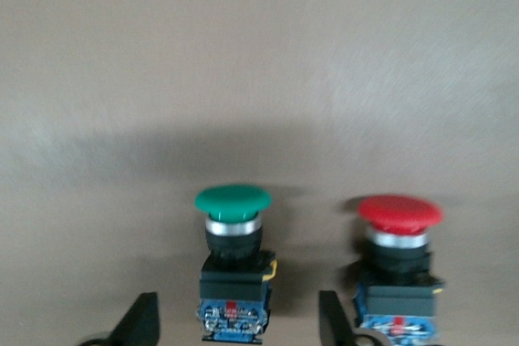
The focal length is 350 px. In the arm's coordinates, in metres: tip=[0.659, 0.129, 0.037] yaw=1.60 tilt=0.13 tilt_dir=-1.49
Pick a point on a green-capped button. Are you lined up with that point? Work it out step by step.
Green-capped button: at (232, 262)
Where the gripper would land: (242, 292)
Error right in the image ≈ -0.006 m
Error up in the image ≈ 0.014 m
Image right, in the arm's axes = (cos(yaw), sin(yaw)) = (cos(1.60), sin(1.60)) = (-0.029, 1.000)
Image up, in the arm's axes = (-sin(yaw), cos(yaw)) = (-1.000, -0.029)
Move = error right · image right + error up · image up = -0.006 · (-0.029, 1.000) + 0.014 · (-1.000, -0.029) = (-0.014, -0.006) m
Goal = tip + move = (0.659, 0.129) + (-0.014, -0.006) = (0.645, 0.123) m
Length of the move = √((-0.014)² + (-0.006)²) = 0.015 m
Lined up (within 0.02 m)? 0.015 < 0.02, so yes
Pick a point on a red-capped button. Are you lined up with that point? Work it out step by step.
Red-capped button: at (399, 262)
Where the gripper would land: (242, 292)
Error right in the image ≈ 0.075 m
Error up in the image ≈ 0.016 m
Image right, in the arm's axes = (cos(yaw), sin(yaw)) = (cos(1.60), sin(1.60)) = (-0.029, 1.000)
Image up, in the arm's axes = (-sin(yaw), cos(yaw)) = (-1.000, -0.029)
Move = error right · image right + error up · image up = 0.075 · (-0.029, 1.000) + 0.016 · (-1.000, -0.029) = (-0.018, 0.075) m
Goal = tip + move = (0.659, 0.129) + (-0.018, 0.075) = (0.641, 0.204) m
Length of the move = √((-0.018)² + 0.075²) = 0.077 m
Lined up (within 0.02 m)? 0.077 ≥ 0.02, so no
